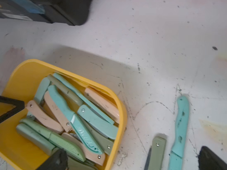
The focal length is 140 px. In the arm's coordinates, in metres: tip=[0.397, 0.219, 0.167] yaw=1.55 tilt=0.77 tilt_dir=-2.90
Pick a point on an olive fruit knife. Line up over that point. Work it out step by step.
Olive fruit knife: pixel (155, 159)
Spot straight below the gripper: (153, 134)
Offset right in the image ≈ 0.003 m
Offset up in the image ≈ -0.034 m
Image right, in the arm's axes = (cos(yaw), sin(yaw)) = (cos(1.55), sin(1.55)) = (0.021, 1.000)
Image up, in the arm's axes = (-sin(yaw), cos(yaw)) = (-1.000, 0.021)
Move = offset right × image right + offset up × image up = 0.003 × (0.021, 1.000) + (-0.034) × (-1.000, 0.021) = (0.034, 0.002) m
Goal = tip + move = (0.397, 0.219) + (0.034, 0.002) = (0.431, 0.221) m
Distance to move = √(0.034² + 0.002²) = 0.034 m
Lined up before the move (within 0.02 m)? 0.034 ≥ 0.02, so no
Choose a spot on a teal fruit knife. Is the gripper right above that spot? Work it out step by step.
Teal fruit knife: pixel (180, 137)
Spot straight below the gripper: (153, 134)
Offset right in the image ≈ 0.043 m
Offset up in the image ≈ -0.002 m
Image right, in the arm's axes = (cos(yaw), sin(yaw)) = (cos(1.55), sin(1.55)) = (0.021, 1.000)
Image up, in the arm's axes = (-sin(yaw), cos(yaw)) = (-1.000, 0.021)
Move = offset right × image right + offset up × image up = 0.043 × (0.021, 1.000) + (-0.002) × (-1.000, 0.021) = (0.003, 0.043) m
Goal = tip + move = (0.397, 0.219) + (0.003, 0.043) = (0.400, 0.262) m
Distance to move = √(0.003² + 0.043²) = 0.043 m
Lined up (within 0.02 m)? 0.043 ≥ 0.02, so no
